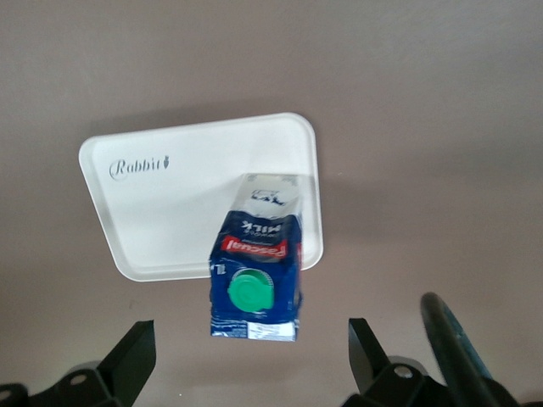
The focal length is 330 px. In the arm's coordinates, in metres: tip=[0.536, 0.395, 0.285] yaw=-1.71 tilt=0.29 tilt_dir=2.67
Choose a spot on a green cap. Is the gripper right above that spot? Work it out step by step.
Green cap: pixel (251, 286)
Going straight down, the gripper lands at: (283, 168)
Offset right in the image ≈ -0.013 m
Offset up in the image ≈ -0.033 m
Image right, in the arm's axes = (cos(yaw), sin(yaw)) = (cos(-1.71), sin(-1.71)) = (-0.139, -0.990)
Image up, in the arm's axes = (-sin(yaw), cos(yaw)) = (0.990, -0.139)
Move = offset right × image right + offset up × image up = -0.013 × (-0.139, -0.990) + (-0.033) × (0.990, -0.139) = (-0.031, 0.017) m
Target = tip + move = (0.536, 0.395) + (-0.031, 0.017) = (0.505, 0.412) m
Length of the move = √((-0.031)² + 0.017²) = 0.035 m
Lined up (within 0.02 m)? 0.035 ≥ 0.02, so no
